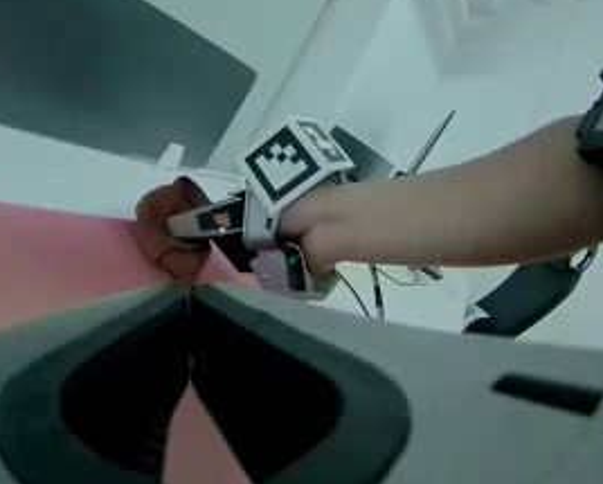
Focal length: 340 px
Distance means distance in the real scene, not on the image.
Q1. what is distance between pixel <336, 246> and pixel <167, 82>
Reply in plain English.
A1. As the crow flies, pixel <336, 246> to pixel <167, 82> is 38.4 centimeters.

Q2. Tell me which of pixel <145, 253> and pixel <336, 246> is more distant from the lens. Reply in plain English.
A2. Comparing pixel <145, 253> with pixel <336, 246>, the object at greater depth is pixel <145, 253>.

Q3. Pick the nearer of pixel <167, 82> and pixel <250, 260>. Reply in plain English.
A3. Comparing how far pixel <167, 82> and pixel <250, 260> are from the camera, the nearer is pixel <250, 260>.

Q4. In the actual world, pixel <190, 147> is how far from pixel <52, 88>? Reply in plain English.
A4. Taking depth into account, pixel <190, 147> and pixel <52, 88> are 30.0 centimeters apart.

Q5. dist pixel <250, 260> to pixel <381, 255>? Reply in plain English.
A5. Measured point to point, pixel <250, 260> and pixel <381, 255> are 12.2 centimeters apart.

Q6. From where the camera is, is pixel <381, 255> the more distant one compared to pixel <190, 147>? Yes or no?
A6. No.

Q7. Report the depth value at pixel <52, 88>. Reply in plain English.
A7. The z-distance from the camera to pixel <52, 88> is 33.5 centimeters.

